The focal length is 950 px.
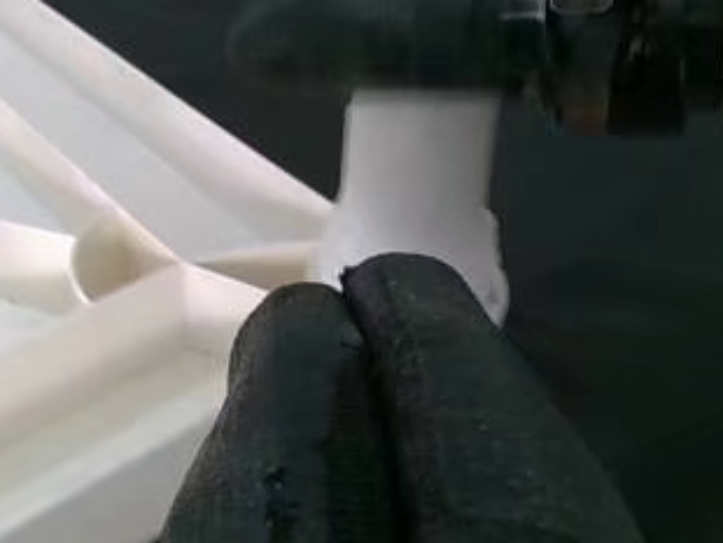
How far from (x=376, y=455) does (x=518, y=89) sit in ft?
0.431

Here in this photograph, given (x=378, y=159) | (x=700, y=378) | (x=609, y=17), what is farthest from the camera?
(x=700, y=378)

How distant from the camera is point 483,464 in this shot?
0.065 meters

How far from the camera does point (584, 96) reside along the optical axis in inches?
7.13

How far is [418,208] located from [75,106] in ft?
0.609

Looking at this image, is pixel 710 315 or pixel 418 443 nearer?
pixel 418 443

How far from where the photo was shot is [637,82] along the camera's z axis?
0.585 ft

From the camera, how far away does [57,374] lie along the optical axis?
0.710 ft

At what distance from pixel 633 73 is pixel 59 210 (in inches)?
7.62

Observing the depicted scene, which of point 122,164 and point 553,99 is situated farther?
point 122,164

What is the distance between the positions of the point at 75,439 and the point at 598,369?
15.4 cm

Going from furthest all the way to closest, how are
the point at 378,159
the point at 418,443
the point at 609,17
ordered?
the point at 378,159, the point at 609,17, the point at 418,443

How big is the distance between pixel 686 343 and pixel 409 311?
23.8 centimetres

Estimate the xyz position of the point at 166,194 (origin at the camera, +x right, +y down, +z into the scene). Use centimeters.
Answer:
(-6.4, -2.6, 30.7)

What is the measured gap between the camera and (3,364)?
0.683 ft

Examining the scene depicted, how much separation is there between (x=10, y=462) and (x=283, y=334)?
0.478ft

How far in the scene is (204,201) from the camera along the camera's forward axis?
30.5cm

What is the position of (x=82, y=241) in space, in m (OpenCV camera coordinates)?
(-0.078, -0.009, 0.259)

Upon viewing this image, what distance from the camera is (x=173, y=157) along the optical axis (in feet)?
1.051

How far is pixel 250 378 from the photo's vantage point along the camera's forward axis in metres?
0.077

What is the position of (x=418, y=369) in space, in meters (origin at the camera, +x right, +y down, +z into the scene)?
(0.004, 0.007, 0.074)

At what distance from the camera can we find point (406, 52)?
18.3 cm

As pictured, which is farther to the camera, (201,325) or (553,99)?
(201,325)
